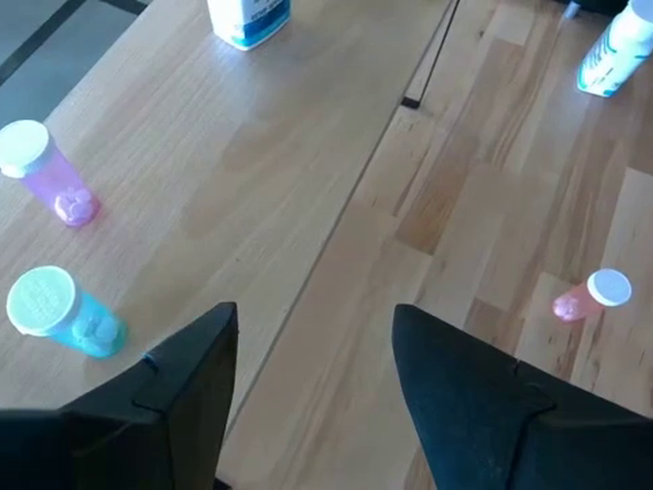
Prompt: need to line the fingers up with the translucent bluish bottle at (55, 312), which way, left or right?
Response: Left

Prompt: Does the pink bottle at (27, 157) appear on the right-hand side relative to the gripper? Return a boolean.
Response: False

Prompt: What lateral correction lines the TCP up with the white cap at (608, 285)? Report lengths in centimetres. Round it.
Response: 22 centimetres right

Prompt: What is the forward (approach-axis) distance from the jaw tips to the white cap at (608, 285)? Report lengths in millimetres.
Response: 189 millimetres

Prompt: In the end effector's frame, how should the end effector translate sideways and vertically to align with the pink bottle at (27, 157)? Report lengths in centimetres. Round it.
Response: 12 centimetres left, then 3 centimetres up

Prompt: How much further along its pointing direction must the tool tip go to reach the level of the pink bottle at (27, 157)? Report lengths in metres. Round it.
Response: 0.10 metres

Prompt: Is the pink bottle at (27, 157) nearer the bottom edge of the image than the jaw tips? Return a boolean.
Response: False

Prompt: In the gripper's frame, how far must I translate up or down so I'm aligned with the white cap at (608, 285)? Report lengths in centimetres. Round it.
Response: 8 centimetres down

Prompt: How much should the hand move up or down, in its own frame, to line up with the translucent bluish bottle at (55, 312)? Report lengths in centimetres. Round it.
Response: 2 centimetres down

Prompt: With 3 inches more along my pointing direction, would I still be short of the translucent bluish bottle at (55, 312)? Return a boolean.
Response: False

